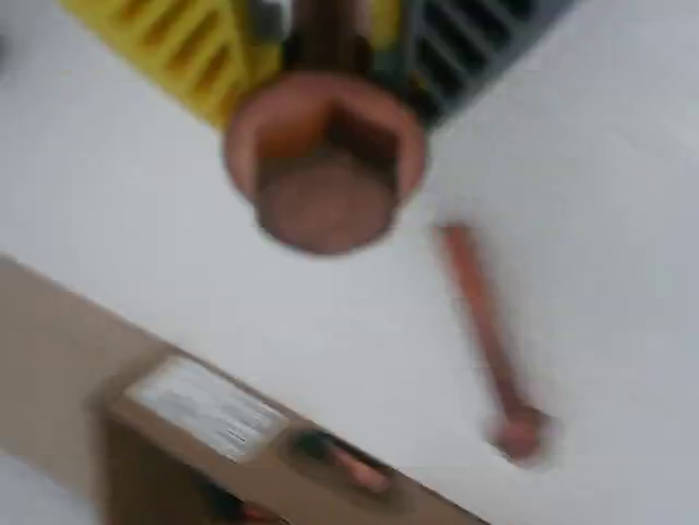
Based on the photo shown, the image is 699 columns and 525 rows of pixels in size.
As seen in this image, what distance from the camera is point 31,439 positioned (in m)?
0.215

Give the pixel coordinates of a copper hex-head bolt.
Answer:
(324,176)

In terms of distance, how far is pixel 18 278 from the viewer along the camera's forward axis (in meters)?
0.261

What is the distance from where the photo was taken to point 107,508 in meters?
0.212

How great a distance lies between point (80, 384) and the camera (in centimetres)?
23.8

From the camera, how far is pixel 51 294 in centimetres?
26.3
